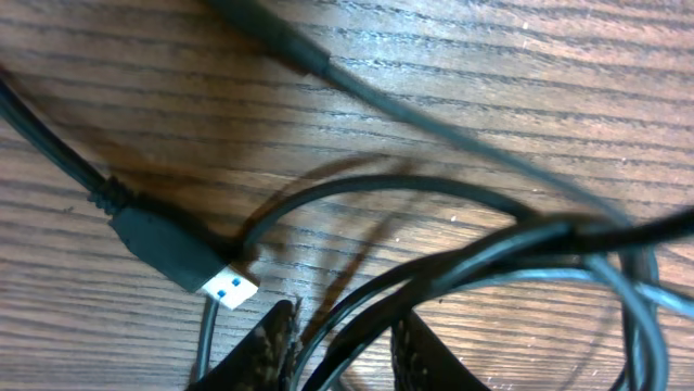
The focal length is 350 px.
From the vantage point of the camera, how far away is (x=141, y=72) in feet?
0.275

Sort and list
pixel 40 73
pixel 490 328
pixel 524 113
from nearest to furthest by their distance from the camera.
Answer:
pixel 40 73 < pixel 524 113 < pixel 490 328

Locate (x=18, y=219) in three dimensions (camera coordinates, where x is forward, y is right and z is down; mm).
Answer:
(92, -86, 6)

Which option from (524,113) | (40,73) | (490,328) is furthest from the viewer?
(490,328)

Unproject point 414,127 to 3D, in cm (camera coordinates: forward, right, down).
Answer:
(10.1, 1.9, -2.0)

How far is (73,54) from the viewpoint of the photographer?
80 mm

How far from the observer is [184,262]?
0.322ft

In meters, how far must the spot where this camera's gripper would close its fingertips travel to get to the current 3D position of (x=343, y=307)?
0.024

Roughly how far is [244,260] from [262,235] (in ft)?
0.033

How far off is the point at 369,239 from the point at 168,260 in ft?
0.192

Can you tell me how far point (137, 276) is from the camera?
10.3cm

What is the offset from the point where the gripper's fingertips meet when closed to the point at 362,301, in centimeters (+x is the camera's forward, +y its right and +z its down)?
(2.4, 0.6, 0.2)

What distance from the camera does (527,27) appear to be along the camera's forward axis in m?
0.096

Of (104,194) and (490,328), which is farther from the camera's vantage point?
(490,328)

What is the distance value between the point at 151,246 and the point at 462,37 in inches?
3.98

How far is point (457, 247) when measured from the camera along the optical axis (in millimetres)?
119

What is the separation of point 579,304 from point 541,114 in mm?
84

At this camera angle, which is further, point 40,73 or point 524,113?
point 524,113

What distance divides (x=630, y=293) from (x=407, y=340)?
0.106m

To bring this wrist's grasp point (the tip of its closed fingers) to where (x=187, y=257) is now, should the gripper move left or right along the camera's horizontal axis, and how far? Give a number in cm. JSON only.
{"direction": "left", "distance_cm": 4.4}

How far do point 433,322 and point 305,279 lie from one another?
0.171ft

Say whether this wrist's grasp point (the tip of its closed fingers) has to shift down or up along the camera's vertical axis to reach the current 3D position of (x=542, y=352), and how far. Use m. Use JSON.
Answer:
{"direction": "down", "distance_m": 0.032}

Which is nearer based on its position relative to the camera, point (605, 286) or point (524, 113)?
point (524, 113)

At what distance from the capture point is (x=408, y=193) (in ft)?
0.355

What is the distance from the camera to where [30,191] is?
8.9 cm

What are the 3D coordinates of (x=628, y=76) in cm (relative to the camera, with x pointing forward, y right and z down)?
(10.6, 8.5, -3.6)

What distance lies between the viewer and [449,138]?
0.104m
